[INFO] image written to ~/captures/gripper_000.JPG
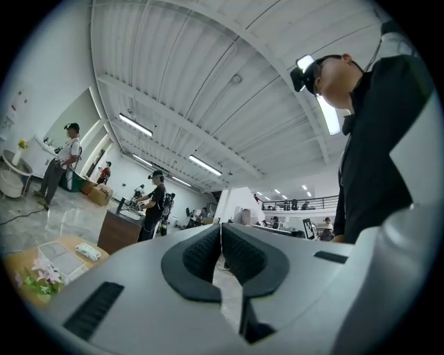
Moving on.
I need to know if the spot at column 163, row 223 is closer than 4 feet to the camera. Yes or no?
No.
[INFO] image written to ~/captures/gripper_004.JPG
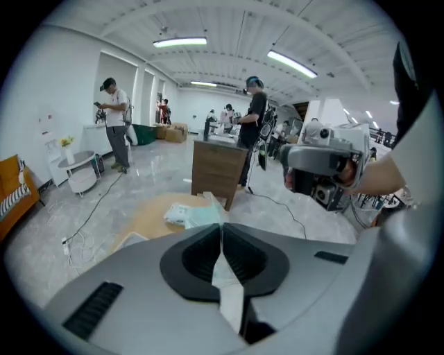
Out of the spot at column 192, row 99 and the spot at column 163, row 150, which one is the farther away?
The spot at column 192, row 99.
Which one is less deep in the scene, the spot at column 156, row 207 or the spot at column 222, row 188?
The spot at column 156, row 207.
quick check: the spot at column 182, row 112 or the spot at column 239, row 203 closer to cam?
The spot at column 239, row 203.
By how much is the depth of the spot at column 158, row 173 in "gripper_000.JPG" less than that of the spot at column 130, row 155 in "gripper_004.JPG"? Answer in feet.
1.4 feet.
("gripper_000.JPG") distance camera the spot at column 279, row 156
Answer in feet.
8.1 feet.
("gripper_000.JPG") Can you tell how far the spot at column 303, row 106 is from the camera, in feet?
3.6 feet.
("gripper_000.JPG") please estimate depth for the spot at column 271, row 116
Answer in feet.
5.3 feet.
